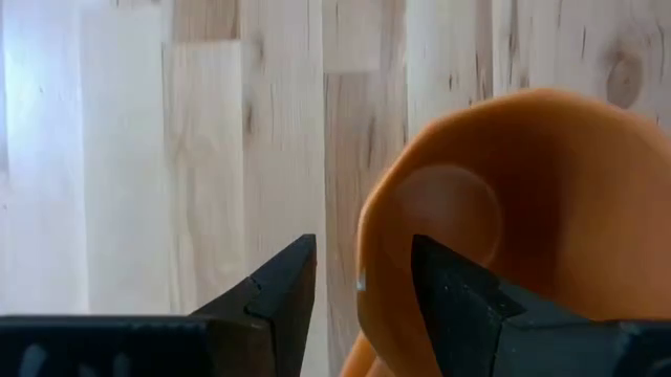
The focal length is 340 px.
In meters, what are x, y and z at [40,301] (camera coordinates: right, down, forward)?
(-0.168, 0.062, 0.190)

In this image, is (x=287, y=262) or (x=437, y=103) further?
(x=437, y=103)

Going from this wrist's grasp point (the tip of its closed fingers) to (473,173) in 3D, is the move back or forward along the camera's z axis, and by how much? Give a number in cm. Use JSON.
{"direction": "forward", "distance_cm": 5.0}

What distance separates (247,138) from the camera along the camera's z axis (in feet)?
0.596

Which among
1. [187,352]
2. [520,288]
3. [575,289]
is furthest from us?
[575,289]

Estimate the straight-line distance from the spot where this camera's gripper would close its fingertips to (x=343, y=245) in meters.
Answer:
0.072

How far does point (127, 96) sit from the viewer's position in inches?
7.25

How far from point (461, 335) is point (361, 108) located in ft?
0.425

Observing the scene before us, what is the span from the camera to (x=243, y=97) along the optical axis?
181mm

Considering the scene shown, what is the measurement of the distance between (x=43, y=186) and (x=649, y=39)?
0.331 meters

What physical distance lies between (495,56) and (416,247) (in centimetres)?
12.8

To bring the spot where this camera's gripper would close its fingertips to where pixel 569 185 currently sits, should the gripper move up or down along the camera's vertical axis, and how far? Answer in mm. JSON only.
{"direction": "up", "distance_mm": 21}

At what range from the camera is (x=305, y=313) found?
0.083m

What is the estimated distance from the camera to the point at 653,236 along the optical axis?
3.61 inches

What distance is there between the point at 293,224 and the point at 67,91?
145 mm

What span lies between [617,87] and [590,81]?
0.53 inches

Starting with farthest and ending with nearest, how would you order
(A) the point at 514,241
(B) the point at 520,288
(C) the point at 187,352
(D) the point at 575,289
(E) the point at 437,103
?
(E) the point at 437,103, (A) the point at 514,241, (D) the point at 575,289, (B) the point at 520,288, (C) the point at 187,352

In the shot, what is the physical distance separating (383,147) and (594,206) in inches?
3.78

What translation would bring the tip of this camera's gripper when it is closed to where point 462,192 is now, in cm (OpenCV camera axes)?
(4.9, -1.9, 5.2)

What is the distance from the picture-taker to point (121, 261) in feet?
0.614

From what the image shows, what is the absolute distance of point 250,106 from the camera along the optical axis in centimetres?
18.1

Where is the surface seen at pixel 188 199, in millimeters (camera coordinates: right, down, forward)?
(-81, 4, 184)

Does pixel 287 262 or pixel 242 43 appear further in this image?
pixel 242 43

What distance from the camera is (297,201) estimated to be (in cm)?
18.1

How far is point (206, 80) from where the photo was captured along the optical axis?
182 mm

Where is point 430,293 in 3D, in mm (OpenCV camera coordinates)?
(24, 27, 89)
